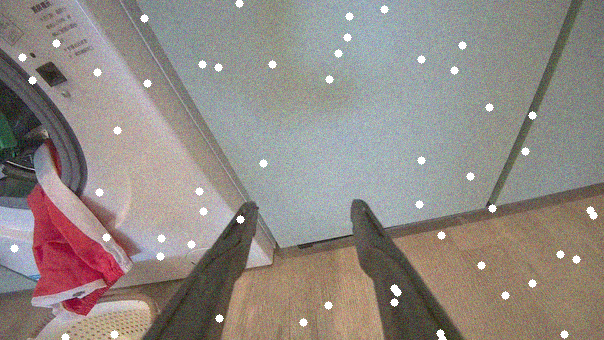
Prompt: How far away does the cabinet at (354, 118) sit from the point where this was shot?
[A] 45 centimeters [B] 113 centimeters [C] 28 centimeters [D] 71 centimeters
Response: C

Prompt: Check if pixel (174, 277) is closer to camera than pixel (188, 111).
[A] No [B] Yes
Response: A

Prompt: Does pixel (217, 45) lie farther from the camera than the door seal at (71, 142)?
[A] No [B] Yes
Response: A

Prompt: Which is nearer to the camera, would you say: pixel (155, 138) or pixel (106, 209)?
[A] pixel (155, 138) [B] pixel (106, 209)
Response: A

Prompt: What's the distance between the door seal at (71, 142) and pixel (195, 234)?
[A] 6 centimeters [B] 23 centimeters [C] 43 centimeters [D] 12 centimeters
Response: B

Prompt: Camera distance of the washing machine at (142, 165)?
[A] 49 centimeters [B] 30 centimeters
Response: B

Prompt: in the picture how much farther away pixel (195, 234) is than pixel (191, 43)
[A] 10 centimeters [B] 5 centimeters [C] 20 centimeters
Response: C

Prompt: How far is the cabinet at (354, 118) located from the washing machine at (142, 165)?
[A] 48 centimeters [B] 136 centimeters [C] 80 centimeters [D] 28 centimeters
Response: D

